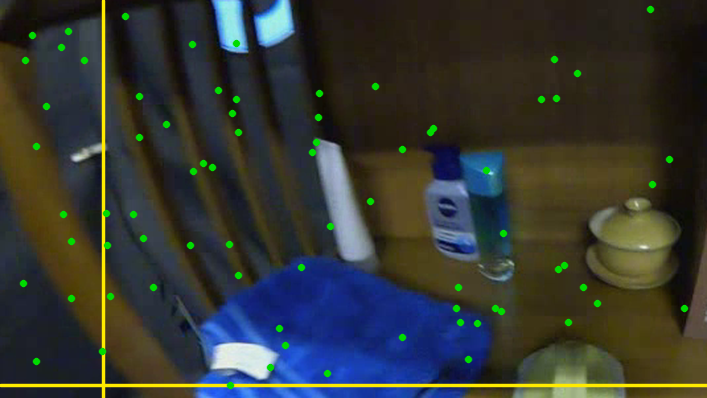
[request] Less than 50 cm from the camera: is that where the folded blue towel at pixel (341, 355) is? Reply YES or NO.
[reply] YES
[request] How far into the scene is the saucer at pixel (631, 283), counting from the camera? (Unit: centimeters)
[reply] Roughly 31.5 cm from the viewpoint.
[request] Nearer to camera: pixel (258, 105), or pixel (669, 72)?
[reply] The closer one is pixel (669, 72).
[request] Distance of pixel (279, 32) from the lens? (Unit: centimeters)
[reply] Around 44.2 cm.
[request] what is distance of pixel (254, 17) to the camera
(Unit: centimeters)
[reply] I'd say 39.5 cm.
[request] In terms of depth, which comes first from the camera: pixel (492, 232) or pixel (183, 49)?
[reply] Pixel (183, 49) sits closer.
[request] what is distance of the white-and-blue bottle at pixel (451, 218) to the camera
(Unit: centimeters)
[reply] 43.0 cm from the camera.
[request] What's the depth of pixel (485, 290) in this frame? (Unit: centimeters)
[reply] Roughly 38.7 cm from the viewpoint.
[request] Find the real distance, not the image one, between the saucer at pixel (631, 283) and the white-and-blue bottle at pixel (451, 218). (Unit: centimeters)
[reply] They're about 19.2 cm apart.
